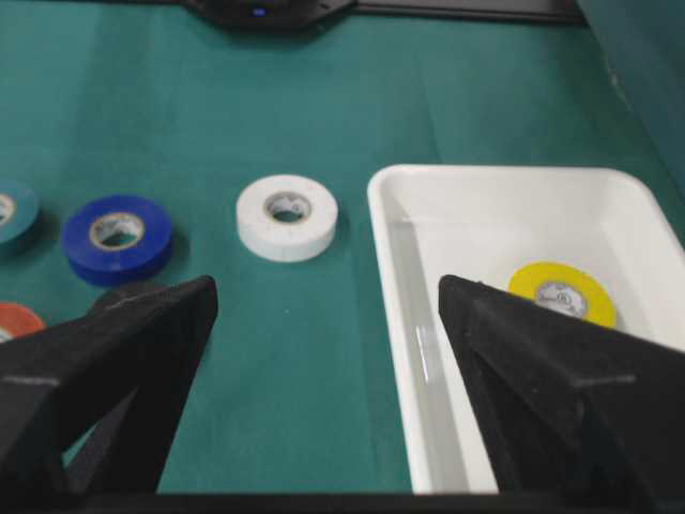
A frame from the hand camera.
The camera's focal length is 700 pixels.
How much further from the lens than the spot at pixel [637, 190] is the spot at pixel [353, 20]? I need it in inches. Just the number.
8.3
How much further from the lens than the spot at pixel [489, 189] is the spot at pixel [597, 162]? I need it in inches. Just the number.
3.4
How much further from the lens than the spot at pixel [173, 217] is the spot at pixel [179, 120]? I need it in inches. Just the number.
3.1
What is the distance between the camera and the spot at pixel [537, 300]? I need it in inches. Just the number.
18.6
